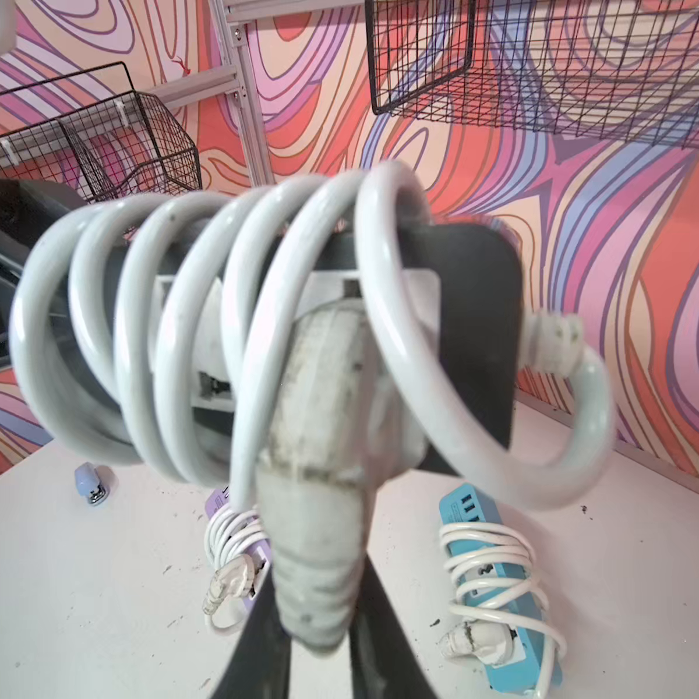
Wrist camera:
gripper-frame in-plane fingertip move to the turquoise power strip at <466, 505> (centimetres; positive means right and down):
(+15.3, +23.2)
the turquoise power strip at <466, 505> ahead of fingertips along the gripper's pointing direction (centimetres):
23.6
